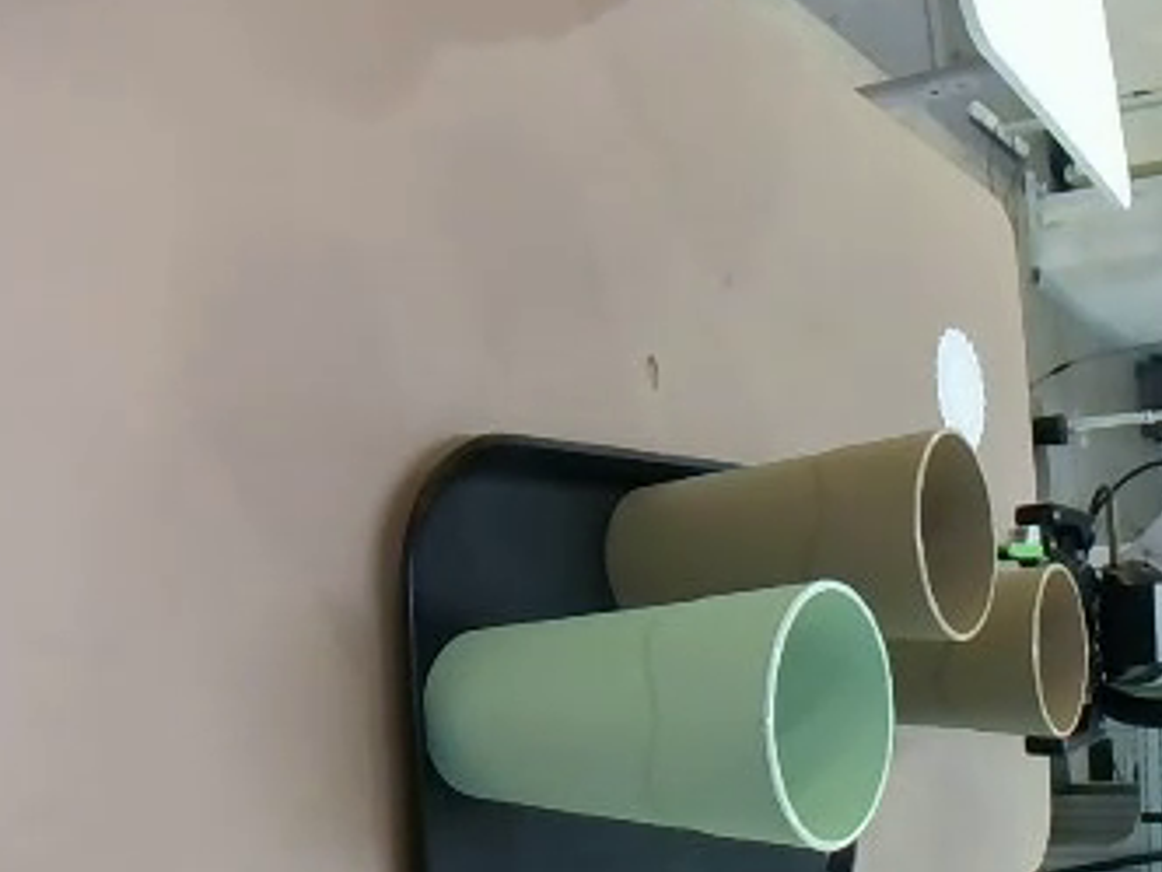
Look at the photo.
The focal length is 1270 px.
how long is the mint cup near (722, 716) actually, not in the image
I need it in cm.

16.9 centimetres.

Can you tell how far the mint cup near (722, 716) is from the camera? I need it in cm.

37.9 centimetres.

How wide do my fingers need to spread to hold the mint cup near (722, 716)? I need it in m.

0.072 metres.

